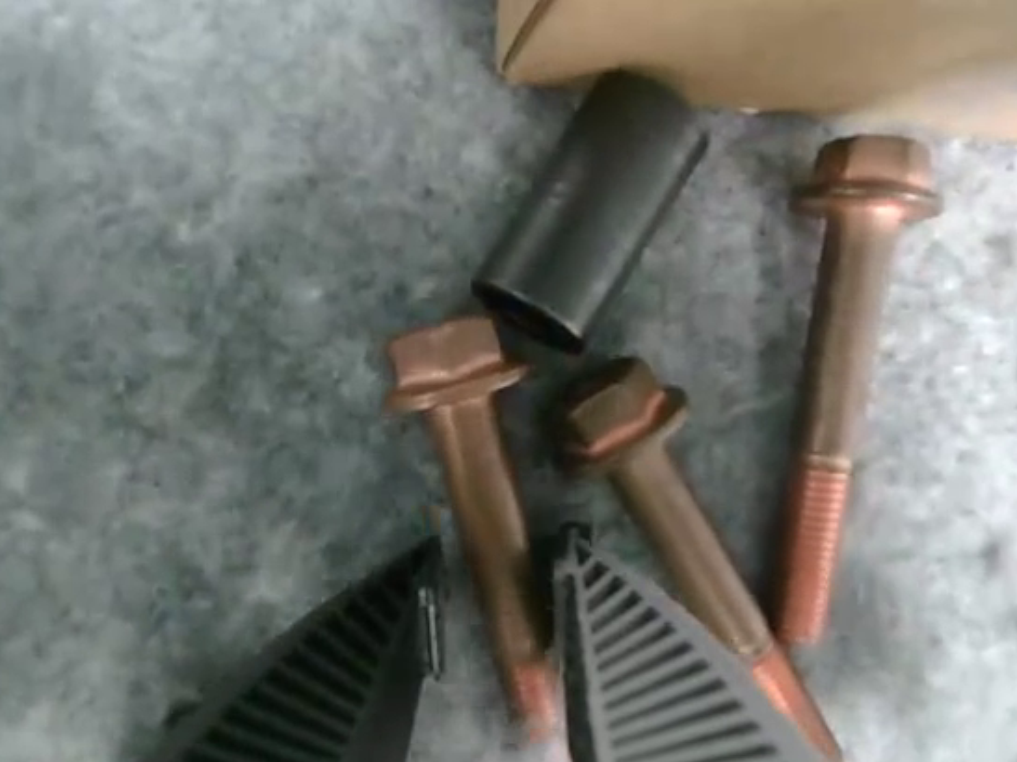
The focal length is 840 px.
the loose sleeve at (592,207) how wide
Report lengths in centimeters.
About 1.7 centimeters
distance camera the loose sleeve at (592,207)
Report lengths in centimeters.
About 10.6 centimeters
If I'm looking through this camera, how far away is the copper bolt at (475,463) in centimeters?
About 11.0 centimeters
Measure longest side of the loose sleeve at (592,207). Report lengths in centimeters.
About 3.6 centimeters
